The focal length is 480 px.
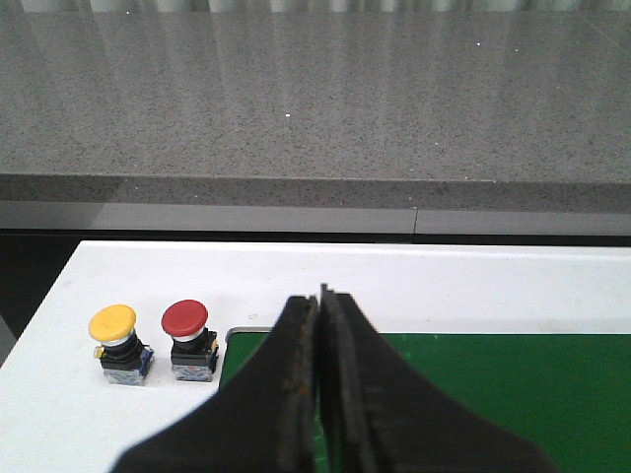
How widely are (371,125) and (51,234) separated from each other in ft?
1.406

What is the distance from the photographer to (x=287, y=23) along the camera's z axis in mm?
972

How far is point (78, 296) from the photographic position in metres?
0.535

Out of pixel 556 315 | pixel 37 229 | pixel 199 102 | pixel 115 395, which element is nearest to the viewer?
pixel 115 395

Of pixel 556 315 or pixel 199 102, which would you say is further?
pixel 199 102

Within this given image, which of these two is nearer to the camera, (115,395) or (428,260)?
(115,395)

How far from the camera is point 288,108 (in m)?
0.672

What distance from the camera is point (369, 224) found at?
0.584 m

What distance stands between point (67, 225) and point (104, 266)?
0.086m

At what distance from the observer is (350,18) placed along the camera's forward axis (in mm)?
988

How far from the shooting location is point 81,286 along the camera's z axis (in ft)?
1.795

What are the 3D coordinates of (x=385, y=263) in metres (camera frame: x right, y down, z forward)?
(0.082, 0.058, 0.567)

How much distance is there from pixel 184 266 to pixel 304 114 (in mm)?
256

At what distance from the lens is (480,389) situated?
35.9 centimetres

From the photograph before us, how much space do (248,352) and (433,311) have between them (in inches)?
8.32

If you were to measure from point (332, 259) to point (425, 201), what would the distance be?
12.7 centimetres

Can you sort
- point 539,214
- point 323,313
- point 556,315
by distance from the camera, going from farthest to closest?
point 539,214, point 556,315, point 323,313

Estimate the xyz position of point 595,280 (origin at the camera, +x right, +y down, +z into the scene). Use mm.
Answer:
(309, 73, 538)

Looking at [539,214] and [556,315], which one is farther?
[539,214]

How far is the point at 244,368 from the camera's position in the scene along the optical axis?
3.29 inches

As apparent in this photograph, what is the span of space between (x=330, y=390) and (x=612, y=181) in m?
0.531

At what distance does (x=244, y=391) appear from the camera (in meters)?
0.075

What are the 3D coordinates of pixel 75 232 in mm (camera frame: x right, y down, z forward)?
(-303, 22, 613)
